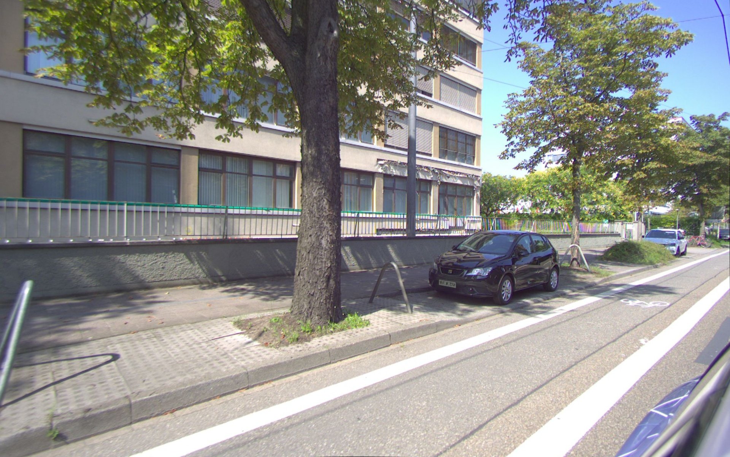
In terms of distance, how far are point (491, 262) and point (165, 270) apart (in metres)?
6.62

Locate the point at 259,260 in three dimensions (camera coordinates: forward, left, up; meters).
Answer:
(9.13, 2.42, -0.84)

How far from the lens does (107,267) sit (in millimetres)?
7093

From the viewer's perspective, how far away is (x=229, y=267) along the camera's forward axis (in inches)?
340

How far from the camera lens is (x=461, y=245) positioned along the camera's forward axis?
885cm

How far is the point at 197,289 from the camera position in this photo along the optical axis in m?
7.80

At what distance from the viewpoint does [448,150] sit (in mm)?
30059

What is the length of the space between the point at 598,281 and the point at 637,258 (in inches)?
294

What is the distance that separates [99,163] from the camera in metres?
14.9

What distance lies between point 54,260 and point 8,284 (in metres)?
0.68

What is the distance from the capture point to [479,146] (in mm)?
32042

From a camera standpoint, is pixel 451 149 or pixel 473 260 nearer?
pixel 473 260

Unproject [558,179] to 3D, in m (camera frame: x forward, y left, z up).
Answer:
(39.38, -20.72, 4.48)

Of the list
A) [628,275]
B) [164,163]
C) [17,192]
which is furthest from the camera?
[164,163]

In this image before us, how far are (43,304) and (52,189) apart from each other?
33.9 ft

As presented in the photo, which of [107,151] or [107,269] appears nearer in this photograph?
[107,269]

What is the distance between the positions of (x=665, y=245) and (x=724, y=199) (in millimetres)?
30130

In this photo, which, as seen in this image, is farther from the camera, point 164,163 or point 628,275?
point 164,163

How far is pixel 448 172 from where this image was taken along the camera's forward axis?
29.1 meters

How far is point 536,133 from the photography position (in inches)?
534

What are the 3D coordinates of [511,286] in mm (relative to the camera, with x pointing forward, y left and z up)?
(7624, -3059, -1220)

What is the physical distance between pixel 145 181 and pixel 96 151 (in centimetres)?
196

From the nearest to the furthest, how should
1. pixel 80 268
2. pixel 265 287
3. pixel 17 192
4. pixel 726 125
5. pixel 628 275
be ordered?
pixel 80 268 < pixel 265 287 < pixel 628 275 < pixel 17 192 < pixel 726 125
